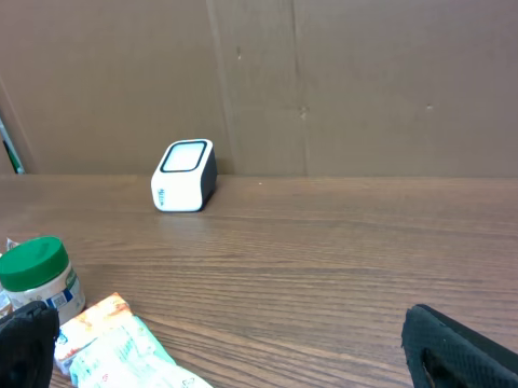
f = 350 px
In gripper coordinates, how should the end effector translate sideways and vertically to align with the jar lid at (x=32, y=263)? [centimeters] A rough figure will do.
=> To line the gripper up with the jar lid at (x=32, y=263) in its own frame, it should move 20 centimeters left and 14 centimeters down.
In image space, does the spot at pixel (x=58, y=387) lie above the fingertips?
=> No.
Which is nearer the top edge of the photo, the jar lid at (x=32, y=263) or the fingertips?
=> The jar lid at (x=32, y=263) is nearer the top of the photo than the fingertips.
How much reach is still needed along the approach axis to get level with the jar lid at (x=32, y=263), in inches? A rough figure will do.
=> Along the gripper's pointing direction, the jar lid at (x=32, y=263) lies ahead of the fingertips by 8 inches.
